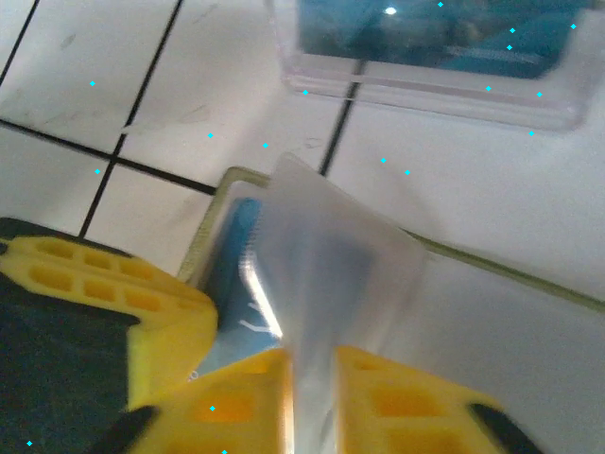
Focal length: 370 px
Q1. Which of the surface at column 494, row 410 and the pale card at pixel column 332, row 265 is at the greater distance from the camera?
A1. Comparing the surface at column 494, row 410 with the pale card at pixel column 332, row 265, the object at greater depth is the pale card at pixel column 332, row 265.

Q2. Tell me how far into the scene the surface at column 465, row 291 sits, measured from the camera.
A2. Relative to the camera, the surface at column 465, row 291 sits at a depth of 11 centimetres.

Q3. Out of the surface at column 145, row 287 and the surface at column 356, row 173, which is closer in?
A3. The nearer to the camera, of the surface at column 145, row 287 and the surface at column 356, row 173, is the surface at column 145, row 287.

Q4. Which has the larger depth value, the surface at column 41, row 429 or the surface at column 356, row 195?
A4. Between the surface at column 41, row 429 and the surface at column 356, row 195, the object deeper in the scene is the surface at column 356, row 195.

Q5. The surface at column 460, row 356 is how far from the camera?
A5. The camera sees the surface at column 460, row 356 at a depth of 11 centimetres.

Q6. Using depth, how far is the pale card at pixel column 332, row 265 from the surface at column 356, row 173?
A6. As the crow flies, the pale card at pixel column 332, row 265 to the surface at column 356, row 173 is 4 centimetres.

